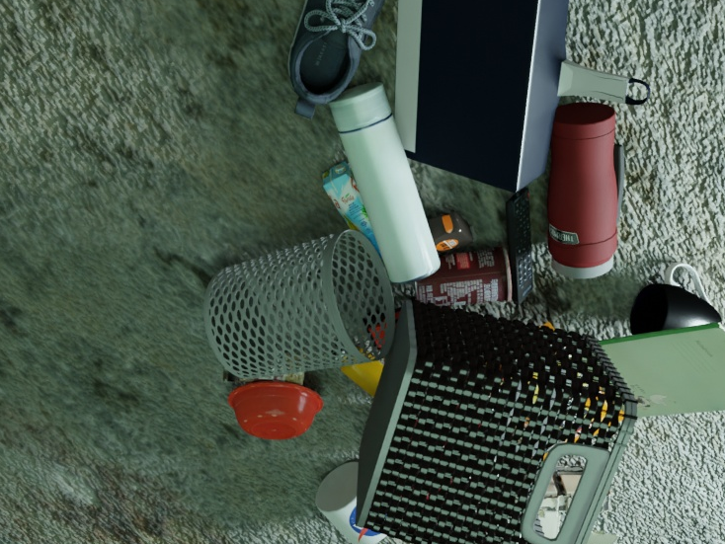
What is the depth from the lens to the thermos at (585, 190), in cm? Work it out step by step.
Edge pixels: (589, 102), (578, 279)
Actual span across the line of sight ≈ 21.4 cm
Span in pixels = √((589 - 578)² + (279 - 102)²) = 177 px
Focal length ≈ 910 px
Distance = focal length · actual span / span in pixels = 910 · 21.4 / 177 = 110.0 cm
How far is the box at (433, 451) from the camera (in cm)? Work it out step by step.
Edge pixels: (384, 455), (491, 455)
Actual span across the line of sight ≈ 15.1 cm
Span in pixels = 491 - 384 = 107 px
Distance = focal length · actual span / span in pixels = 910 · 15.1 / 107 = 128.4 cm
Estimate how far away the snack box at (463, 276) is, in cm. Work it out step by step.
Edge pixels: (415, 283), (510, 273)
Actual span across the line of sight ≈ 12.2 cm
Span in pixels = √((510 - 415)² + (283 - 273)²) = 96 px
Distance = focal length · actual span / span in pixels = 910 · 12.2 / 96 = 115.6 cm
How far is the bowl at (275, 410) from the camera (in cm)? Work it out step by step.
Edge pixels: (228, 402), (323, 402)
Actual span across the line of sight ≈ 13.0 cm
Span in pixels = 323 - 228 = 95 px
Distance = focal length · actual span / span in pixels = 910 · 13.0 / 95 = 124.5 cm
